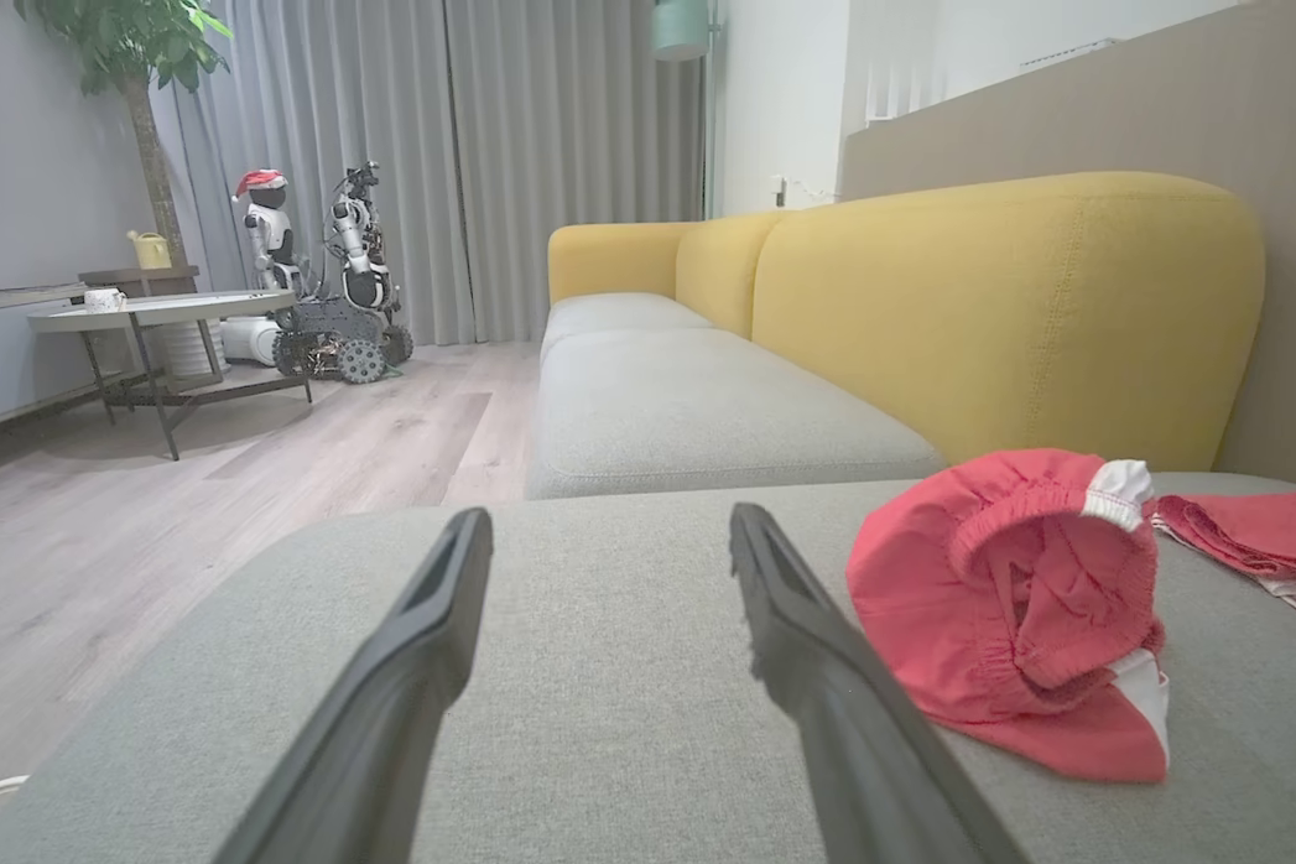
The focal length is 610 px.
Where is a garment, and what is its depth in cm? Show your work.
Pixel: (1005, 555)
Edges: (992, 454), (1018, 752)
Span in pixels = √((1018 - 992)² + (752 - 454)²) = 299 px
True span ≈ 14.1 cm
Distance = focal length × true span / span in pixels = 610 × 14.1 / 299 = 28.8 cm
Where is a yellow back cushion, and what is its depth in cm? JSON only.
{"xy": [1028, 311], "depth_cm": 71.3}
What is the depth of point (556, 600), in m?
0.410
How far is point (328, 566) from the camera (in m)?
0.485
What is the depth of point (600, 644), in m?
0.365
